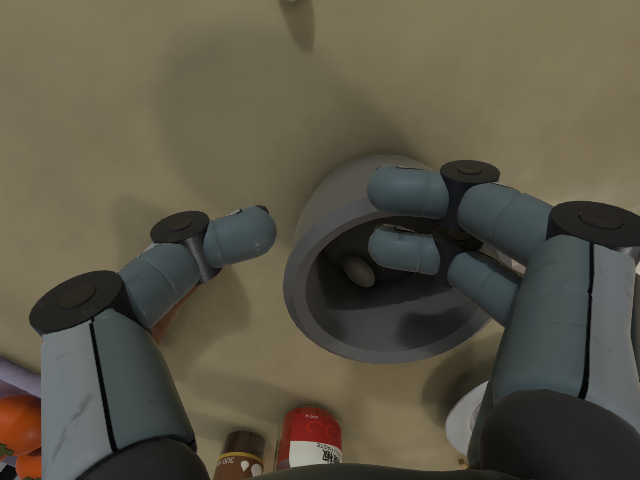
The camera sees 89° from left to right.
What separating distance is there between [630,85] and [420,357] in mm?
197

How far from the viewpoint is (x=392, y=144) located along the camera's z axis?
0.674ft

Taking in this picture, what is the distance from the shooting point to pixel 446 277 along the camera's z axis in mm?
108

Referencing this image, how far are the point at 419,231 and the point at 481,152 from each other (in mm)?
63

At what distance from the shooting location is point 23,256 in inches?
10.39

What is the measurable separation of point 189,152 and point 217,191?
0.101 feet

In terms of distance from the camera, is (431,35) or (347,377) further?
(347,377)

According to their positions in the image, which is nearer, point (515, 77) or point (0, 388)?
point (515, 77)

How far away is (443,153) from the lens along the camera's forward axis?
0.208 metres

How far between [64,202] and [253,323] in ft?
0.571

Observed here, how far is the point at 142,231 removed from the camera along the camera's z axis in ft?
0.811

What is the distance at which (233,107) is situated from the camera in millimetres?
196

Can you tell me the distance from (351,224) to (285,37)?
111 millimetres

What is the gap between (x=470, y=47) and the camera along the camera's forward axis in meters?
0.176

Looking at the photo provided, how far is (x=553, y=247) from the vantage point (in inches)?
2.54

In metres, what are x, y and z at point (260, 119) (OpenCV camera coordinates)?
(-0.037, -0.074, 0.200)

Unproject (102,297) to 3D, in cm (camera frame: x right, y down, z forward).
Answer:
(-5.2, 1.4, 7.7)

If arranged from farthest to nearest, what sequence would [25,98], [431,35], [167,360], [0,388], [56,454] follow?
[0,388]
[167,360]
[25,98]
[431,35]
[56,454]

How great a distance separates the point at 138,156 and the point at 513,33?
0.234 m

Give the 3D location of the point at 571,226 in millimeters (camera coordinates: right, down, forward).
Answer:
(52, -3, 67)

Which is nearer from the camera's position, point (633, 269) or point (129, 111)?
point (633, 269)

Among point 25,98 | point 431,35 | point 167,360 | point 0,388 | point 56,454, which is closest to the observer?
point 56,454

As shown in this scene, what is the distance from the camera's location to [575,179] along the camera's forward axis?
21.4 centimetres
